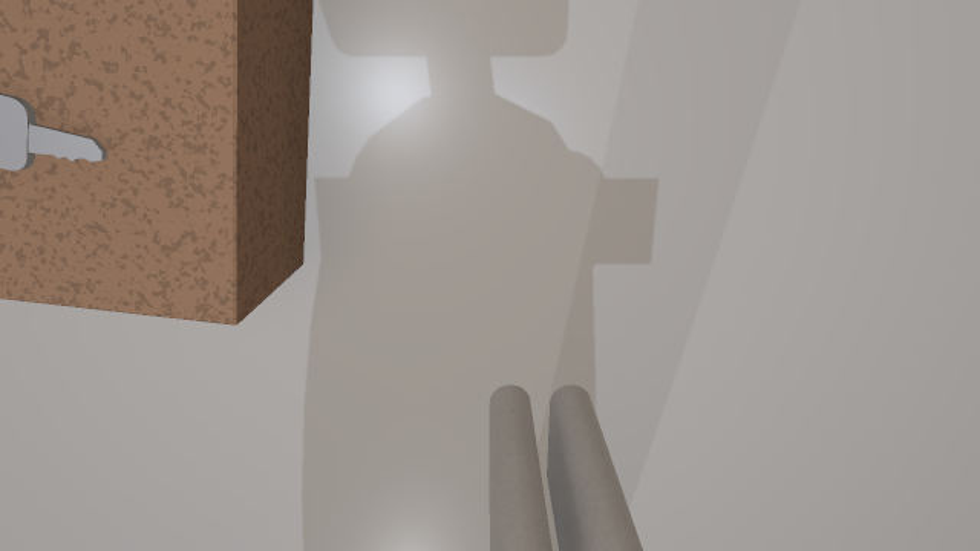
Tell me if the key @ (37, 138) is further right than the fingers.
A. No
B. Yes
A.
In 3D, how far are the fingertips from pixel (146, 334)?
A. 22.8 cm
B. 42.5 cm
A.
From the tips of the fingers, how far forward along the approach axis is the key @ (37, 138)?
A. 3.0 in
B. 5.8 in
A.
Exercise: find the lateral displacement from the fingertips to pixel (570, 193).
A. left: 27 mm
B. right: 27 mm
B.
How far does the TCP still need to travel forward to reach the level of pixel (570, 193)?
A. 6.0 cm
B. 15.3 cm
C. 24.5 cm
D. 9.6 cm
B.
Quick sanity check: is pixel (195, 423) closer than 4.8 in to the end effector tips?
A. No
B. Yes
A.
